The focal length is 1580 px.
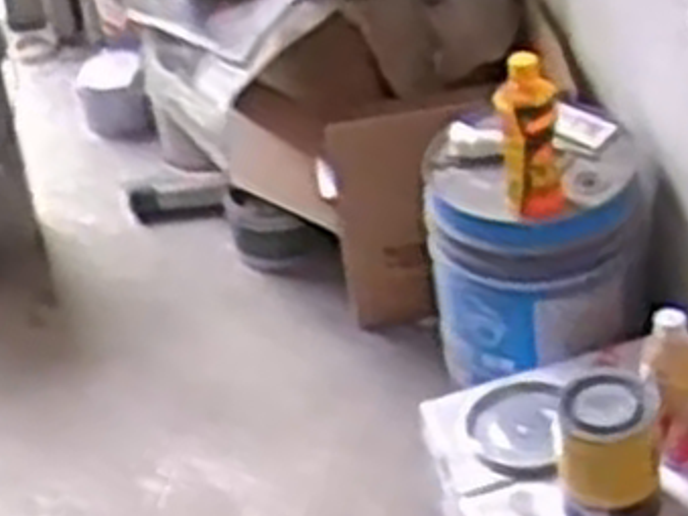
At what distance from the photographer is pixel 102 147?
106.10 inches

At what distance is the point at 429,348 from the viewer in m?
2.194

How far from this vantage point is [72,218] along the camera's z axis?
2.543m

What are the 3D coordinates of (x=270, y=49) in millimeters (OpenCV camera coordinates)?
(-102, -296, 2274)

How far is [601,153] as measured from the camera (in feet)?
6.108

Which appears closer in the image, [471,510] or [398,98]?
[471,510]

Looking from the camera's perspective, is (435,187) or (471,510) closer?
(471,510)

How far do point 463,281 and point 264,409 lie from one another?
0.371 m

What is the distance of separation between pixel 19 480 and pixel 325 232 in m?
0.508

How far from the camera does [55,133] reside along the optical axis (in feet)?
9.099

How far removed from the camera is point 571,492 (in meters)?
1.601

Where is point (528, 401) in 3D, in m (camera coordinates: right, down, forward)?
(0.213, 0.165, 1.815)

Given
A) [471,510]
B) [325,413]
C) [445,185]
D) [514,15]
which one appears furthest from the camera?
[514,15]

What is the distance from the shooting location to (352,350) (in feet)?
7.279

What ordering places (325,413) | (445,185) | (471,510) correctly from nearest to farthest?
(471,510) → (445,185) → (325,413)

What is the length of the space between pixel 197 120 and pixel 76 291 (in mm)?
323

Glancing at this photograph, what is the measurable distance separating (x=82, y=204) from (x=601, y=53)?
2.940 ft

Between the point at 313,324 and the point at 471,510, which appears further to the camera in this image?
the point at 313,324

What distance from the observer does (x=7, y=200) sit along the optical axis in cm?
238.6

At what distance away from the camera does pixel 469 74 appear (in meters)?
2.390

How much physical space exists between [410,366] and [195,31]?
0.571 meters

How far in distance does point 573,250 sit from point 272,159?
487 millimetres

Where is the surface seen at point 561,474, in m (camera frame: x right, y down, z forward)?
(0.227, 0.227, 1.643)
